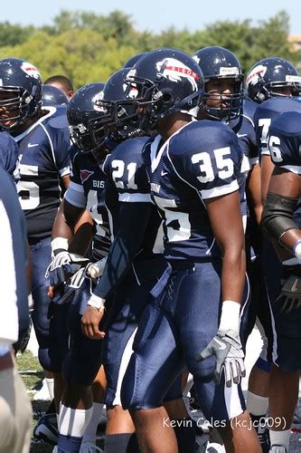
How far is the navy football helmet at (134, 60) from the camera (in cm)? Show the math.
Edge pixels: (123, 67), (147, 52)
Actual size ≈ 16.2 cm
Size in the image = √((147 - 123)² + (67 - 52)²) = 28 px
Focal length ≈ 1980 px
Distance = focal length × actual size / size in the image = 1980 × 16.2 / 28 = 1145.6 cm
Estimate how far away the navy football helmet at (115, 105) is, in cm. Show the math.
Edge pixels: (115, 72), (123, 140)
Actual size ≈ 30.6 cm
Size in the image = √((123 - 115)² + (140 - 72)²) = 68 px
Distance = focal length × actual size / size in the image = 1980 × 30.6 / 68 = 891.0 cm
